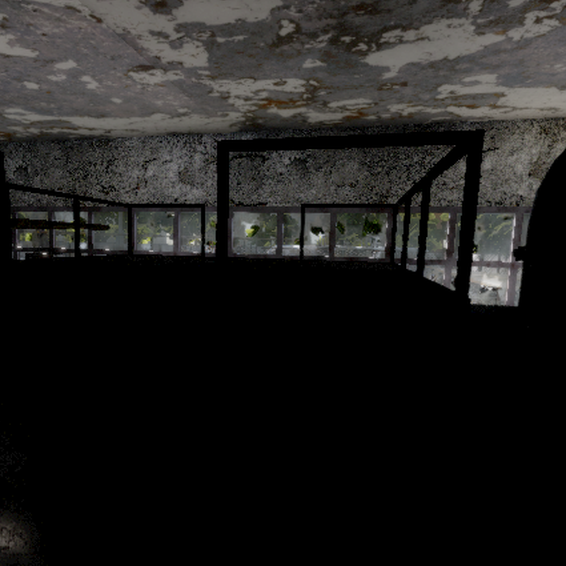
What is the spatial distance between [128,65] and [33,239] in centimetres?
4344

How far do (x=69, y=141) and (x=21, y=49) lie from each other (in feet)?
19.4

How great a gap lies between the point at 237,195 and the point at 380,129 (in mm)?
3626

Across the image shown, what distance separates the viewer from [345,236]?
4668 cm

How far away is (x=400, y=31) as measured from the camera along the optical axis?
18.7 ft

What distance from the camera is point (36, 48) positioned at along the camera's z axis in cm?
585

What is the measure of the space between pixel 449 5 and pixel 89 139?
945cm

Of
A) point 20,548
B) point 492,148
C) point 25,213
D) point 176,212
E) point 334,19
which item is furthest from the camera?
point 25,213

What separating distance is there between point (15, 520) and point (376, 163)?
9591mm

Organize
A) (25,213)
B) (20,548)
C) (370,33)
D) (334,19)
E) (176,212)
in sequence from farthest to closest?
(25,213) → (176,212) → (370,33) → (334,19) → (20,548)

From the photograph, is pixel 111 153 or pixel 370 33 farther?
pixel 111 153

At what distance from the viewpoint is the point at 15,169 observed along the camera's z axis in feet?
38.4

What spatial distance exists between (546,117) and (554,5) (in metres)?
5.06

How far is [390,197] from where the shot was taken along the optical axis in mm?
10264

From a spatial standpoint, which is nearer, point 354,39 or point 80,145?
point 354,39

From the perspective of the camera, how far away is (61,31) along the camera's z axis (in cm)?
538

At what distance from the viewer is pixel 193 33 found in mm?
5584

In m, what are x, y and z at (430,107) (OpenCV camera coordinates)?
(2.82, -3.43, 8.85)

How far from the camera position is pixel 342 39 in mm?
5870

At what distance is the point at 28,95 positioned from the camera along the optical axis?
25.4 ft

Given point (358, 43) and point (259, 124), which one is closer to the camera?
point (358, 43)

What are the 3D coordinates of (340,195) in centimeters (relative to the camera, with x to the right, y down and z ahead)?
(129, -209, 1042)

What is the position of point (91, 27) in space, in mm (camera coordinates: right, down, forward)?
(-2476, -3282, 5313)
